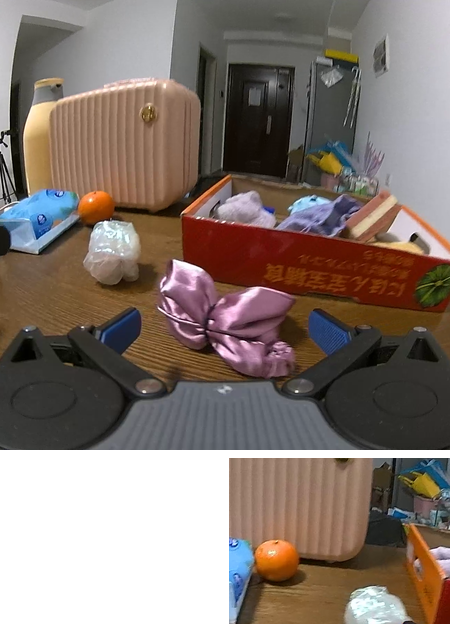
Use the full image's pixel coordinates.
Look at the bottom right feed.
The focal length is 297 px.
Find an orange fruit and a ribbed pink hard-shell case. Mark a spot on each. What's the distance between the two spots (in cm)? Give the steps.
Orange fruit: pixel (276, 560), depth ≈ 39.9 cm
Ribbed pink hard-shell case: pixel (279, 485), depth ≈ 43.7 cm
Difference across the image ≈ 11.1 cm
Depth difference = 43.7 - 39.9 = 3.8 cm
Total distance = √(difference across the image² + depth difference²) = √(11.1² + 3.8²) = 11.7 cm
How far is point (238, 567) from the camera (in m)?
0.340
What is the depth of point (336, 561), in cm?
49.5
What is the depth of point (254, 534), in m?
0.471
